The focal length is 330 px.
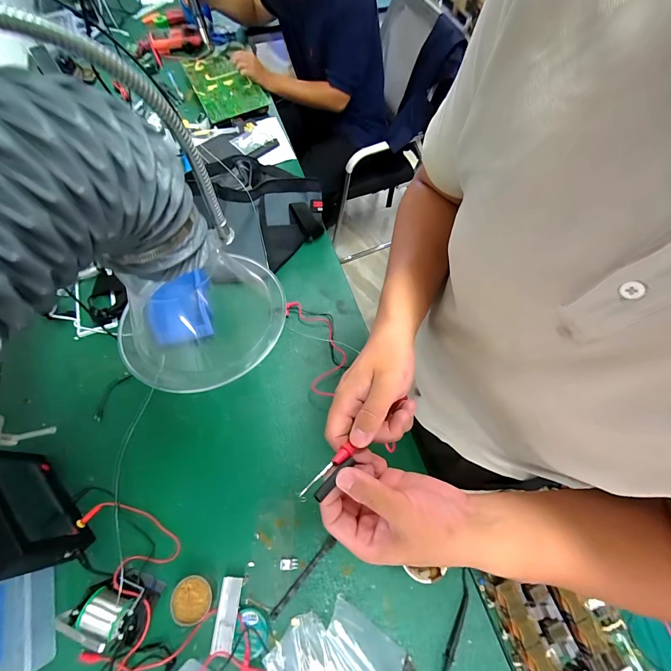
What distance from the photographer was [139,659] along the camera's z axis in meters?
0.505

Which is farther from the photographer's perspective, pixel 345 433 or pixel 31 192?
pixel 345 433

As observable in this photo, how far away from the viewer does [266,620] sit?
0.529 meters

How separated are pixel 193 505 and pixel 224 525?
0.223 feet

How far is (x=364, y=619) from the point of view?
1.741ft

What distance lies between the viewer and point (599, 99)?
18.2cm

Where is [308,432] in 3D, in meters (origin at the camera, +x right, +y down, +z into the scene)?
(-0.055, 0.199, 0.668)

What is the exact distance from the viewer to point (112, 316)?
0.738m

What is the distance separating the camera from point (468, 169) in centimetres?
26.4

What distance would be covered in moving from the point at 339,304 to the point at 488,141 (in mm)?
560

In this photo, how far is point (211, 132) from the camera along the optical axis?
0.992m

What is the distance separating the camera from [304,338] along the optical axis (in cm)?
73.6

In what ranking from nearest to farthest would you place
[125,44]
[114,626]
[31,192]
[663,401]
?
[31,192]
[663,401]
[114,626]
[125,44]

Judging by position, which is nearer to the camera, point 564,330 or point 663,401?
point 663,401

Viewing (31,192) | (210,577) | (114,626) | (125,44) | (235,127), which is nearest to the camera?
(31,192)

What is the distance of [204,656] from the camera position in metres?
0.516

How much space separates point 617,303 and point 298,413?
568 millimetres

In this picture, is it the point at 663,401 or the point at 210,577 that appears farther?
the point at 210,577

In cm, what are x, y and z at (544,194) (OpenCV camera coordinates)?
(14.0, -9.4, 21.8)

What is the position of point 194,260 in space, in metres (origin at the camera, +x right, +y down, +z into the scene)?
(-0.135, -0.072, 0.313)

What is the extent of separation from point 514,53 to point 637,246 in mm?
144

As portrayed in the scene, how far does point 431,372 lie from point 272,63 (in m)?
2.612

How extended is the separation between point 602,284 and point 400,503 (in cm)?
20.4
